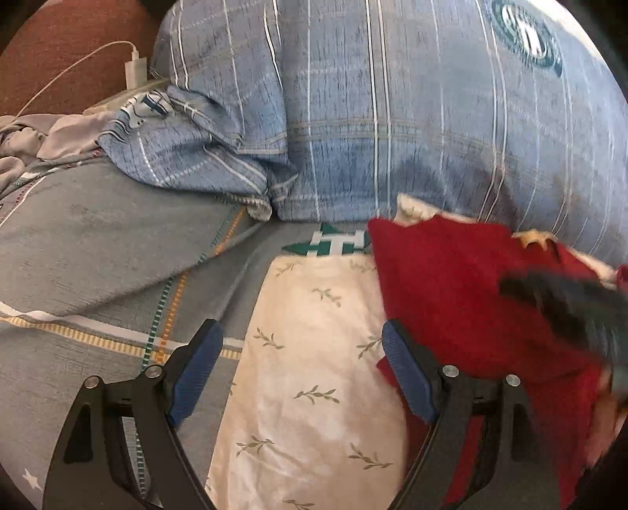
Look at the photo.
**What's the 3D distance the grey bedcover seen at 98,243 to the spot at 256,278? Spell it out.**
Five inches

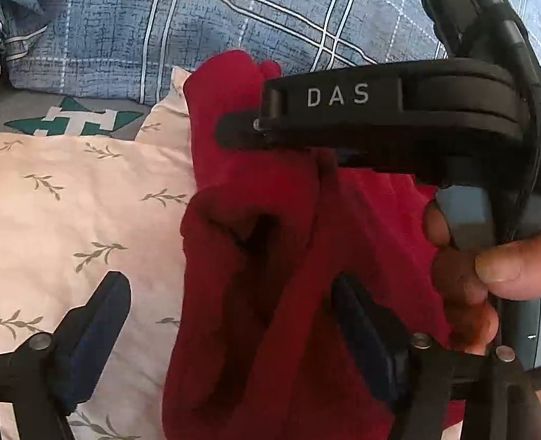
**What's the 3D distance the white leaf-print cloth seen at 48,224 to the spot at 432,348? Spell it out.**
Six inches

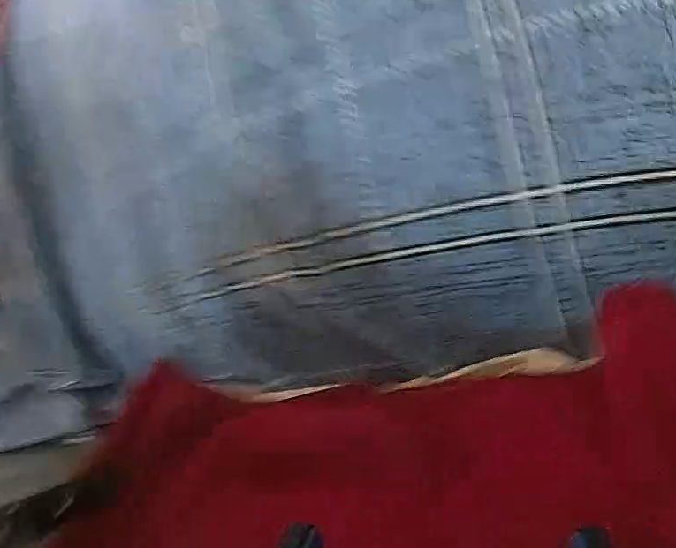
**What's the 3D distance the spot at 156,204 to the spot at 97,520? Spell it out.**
Eight inches

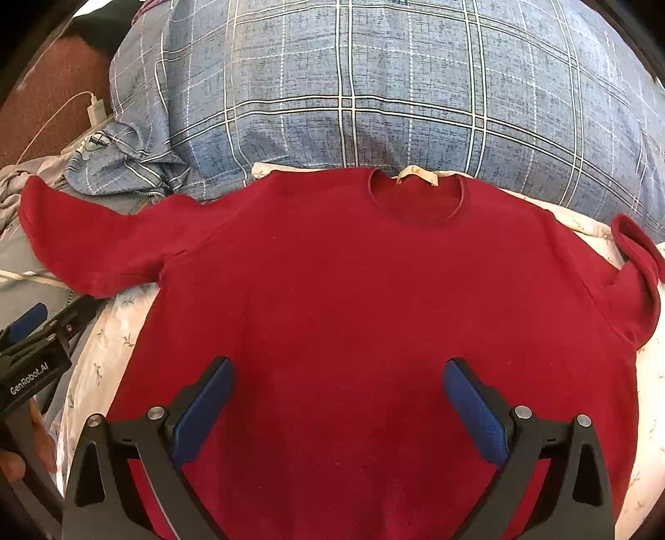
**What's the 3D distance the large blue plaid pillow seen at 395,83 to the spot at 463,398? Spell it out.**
Eleven inches

